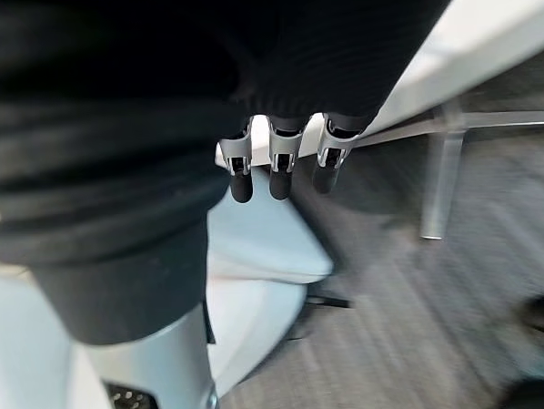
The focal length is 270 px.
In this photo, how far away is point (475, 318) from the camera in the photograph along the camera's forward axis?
49.2cm

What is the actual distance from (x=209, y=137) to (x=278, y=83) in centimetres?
2.5

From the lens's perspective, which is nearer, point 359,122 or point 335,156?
point 359,122

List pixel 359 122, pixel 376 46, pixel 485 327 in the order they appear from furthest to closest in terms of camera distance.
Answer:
pixel 485 327, pixel 359 122, pixel 376 46

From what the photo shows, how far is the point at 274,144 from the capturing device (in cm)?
14.1

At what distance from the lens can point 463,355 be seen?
48.8cm

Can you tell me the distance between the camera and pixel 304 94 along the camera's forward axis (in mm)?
77

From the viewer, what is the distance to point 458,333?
1.641ft

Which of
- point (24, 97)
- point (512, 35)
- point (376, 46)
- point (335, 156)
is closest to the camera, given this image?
point (24, 97)

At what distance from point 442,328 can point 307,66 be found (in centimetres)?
60.5

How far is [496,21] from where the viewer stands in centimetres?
20.1

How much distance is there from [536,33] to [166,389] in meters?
0.304

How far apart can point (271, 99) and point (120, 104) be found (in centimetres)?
4.1

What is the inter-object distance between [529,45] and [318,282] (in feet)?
1.966

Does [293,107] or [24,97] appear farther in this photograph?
[293,107]

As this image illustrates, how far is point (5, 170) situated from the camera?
0.045m

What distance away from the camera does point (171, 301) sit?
6.6 cm

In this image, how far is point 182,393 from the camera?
0.072 meters

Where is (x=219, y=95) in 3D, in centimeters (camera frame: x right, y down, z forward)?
(-1.1, -2.3, 5.8)

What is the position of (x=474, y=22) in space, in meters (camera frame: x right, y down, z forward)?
(0.151, -0.136, 0.210)

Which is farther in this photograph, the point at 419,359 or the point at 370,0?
the point at 419,359

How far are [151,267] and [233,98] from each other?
42mm

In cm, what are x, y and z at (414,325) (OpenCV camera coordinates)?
(28.0, 23.9, 54.5)
